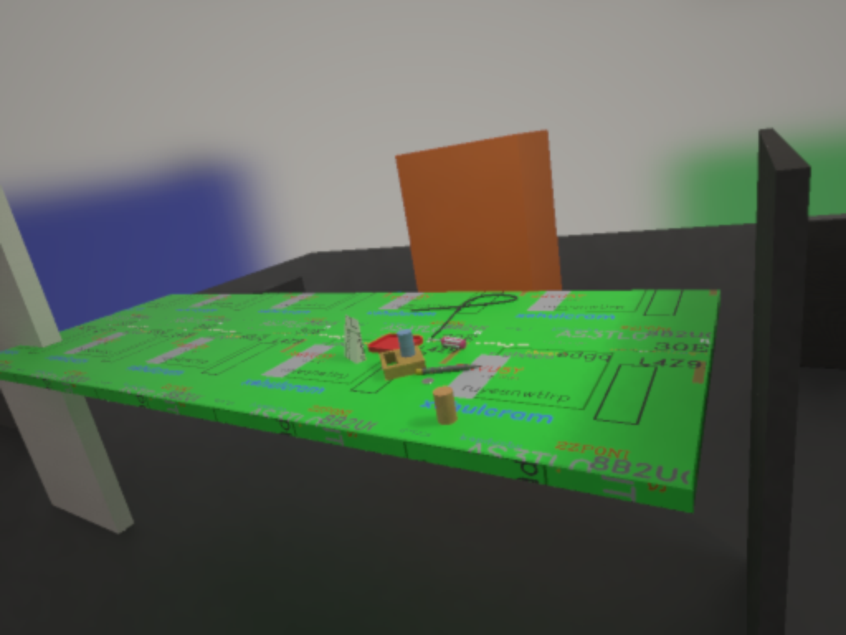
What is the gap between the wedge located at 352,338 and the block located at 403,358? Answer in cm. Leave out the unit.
4.3
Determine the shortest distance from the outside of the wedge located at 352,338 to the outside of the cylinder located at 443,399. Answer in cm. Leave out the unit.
28.6
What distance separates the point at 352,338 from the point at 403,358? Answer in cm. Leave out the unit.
12.9
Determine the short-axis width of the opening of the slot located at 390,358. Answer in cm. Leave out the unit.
2.0
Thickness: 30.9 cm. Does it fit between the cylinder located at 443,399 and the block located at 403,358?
no
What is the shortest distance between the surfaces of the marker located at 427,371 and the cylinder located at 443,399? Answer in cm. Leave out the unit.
13.6
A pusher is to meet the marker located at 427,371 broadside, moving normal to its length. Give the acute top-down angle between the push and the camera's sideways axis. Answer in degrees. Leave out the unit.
80
